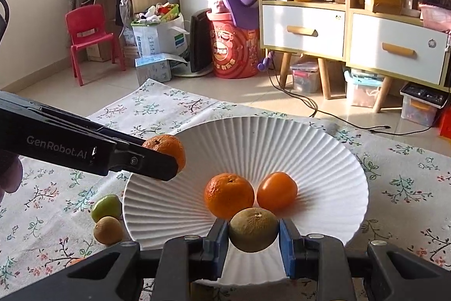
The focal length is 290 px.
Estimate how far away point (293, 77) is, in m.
1.249
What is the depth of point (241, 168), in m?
0.299
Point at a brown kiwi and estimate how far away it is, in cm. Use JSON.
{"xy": [254, 229], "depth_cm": 12.9}
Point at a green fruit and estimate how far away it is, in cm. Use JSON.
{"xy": [106, 207], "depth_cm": 24.9}
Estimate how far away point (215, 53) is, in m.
1.380
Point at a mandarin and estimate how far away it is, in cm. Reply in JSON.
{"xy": [229, 195], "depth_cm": 23.3}
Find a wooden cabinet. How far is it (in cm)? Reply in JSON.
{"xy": [333, 21], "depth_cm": 97.0}
